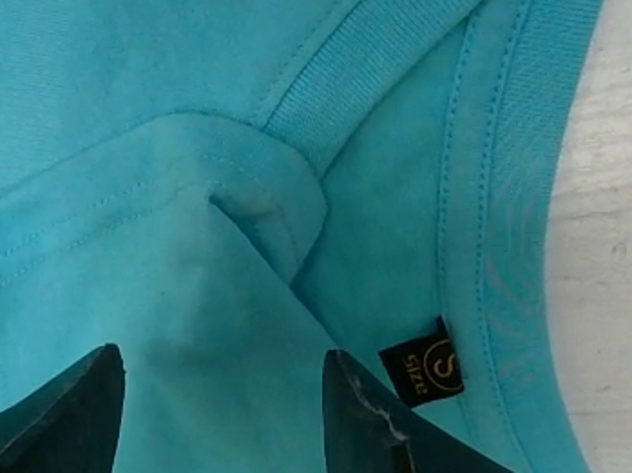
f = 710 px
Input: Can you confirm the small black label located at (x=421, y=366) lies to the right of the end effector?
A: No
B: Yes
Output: B: Yes
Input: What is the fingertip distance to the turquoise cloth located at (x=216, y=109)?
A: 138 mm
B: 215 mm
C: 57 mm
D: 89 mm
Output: C: 57 mm
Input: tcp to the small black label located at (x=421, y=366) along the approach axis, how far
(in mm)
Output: 10 mm
